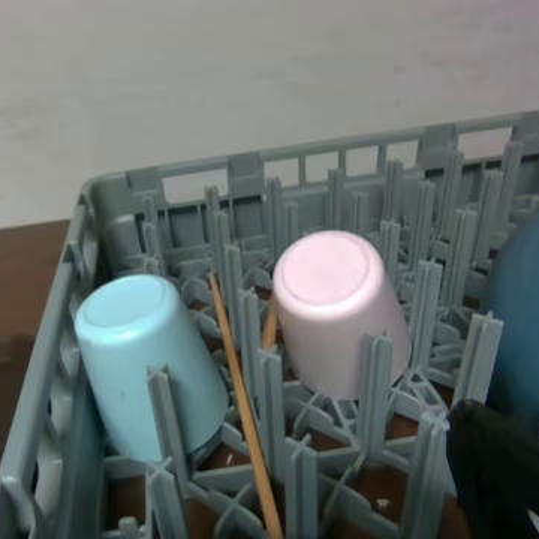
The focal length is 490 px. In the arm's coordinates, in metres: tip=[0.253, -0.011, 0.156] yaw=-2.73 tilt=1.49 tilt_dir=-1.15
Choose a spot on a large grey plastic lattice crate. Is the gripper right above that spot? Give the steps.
Large grey plastic lattice crate: at (436, 207)
Going straight down, the gripper lands: below the picture
Error right in the picture ~ 0.207 m
Error up in the picture ~ 0.364 m
Picture right, in the arm's axes = (cos(yaw), sin(yaw)) = (cos(-2.73), sin(-2.73)) = (-0.916, -0.400)
Picture up, in the arm's axes = (-sin(yaw), cos(yaw)) = (0.400, -0.916)
Move = error right * picture right + error up * picture up = 0.207 * (-0.916, -0.400) + 0.364 * (0.400, -0.916) = (-0.044, -0.416) m
New position = tip + move = (0.253, -0.011) + (-0.044, -0.416) = (0.209, -0.427) m
Distance to move = sqrt((-0.044)**2 + (-0.416)**2) = 0.418 m
Lined up (within 0.02 m)? 0.418 >= 0.02, so no
